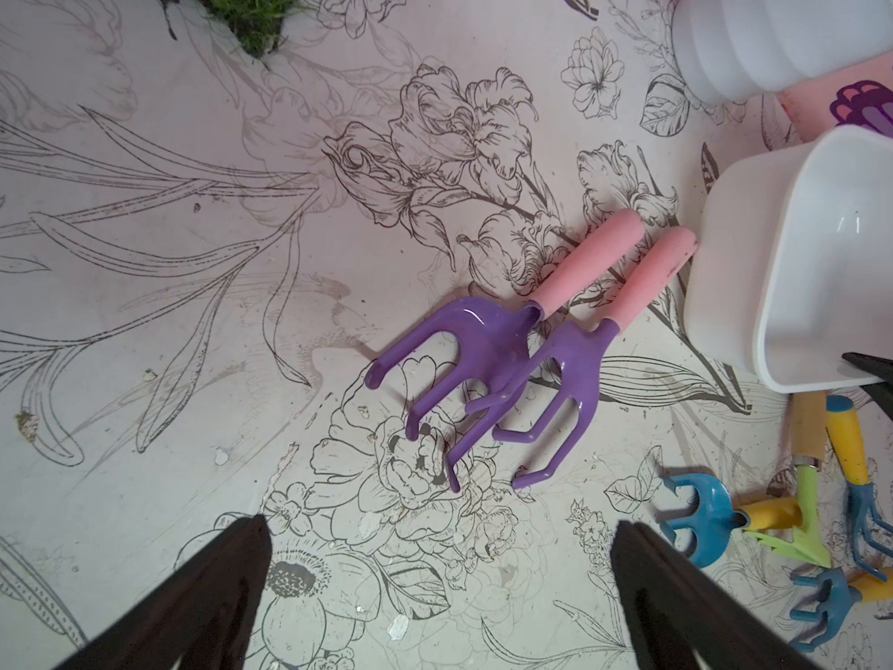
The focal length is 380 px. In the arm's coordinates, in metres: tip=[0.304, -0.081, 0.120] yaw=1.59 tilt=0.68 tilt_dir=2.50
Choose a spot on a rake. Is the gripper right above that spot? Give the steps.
Rake: pixel (801, 522)
Going straight down, the gripper lands at: (348, 443)
Error right in the picture ≈ 0.379 m
Error up in the picture ≈ -0.094 m
Picture right, in the arm's axes = (cos(yaw), sin(yaw)) = (cos(1.59), sin(1.59)) = (-0.019, 1.000)
Picture up, in the arm's axes = (-sin(yaw), cos(yaw)) = (-1.000, -0.019)
Move = error right × picture right + error up × picture up = 0.379 × (-0.019, 1.000) + (-0.094) × (-1.000, -0.019) = (0.087, 0.381) m
Target = tip + move = (0.304, -0.081) + (0.087, 0.381) = (0.391, 0.300) m
Length of the move = √(0.087² + 0.381²) = 0.391 m
Lined up (within 0.02 m)? 0.391 ≥ 0.02, so no
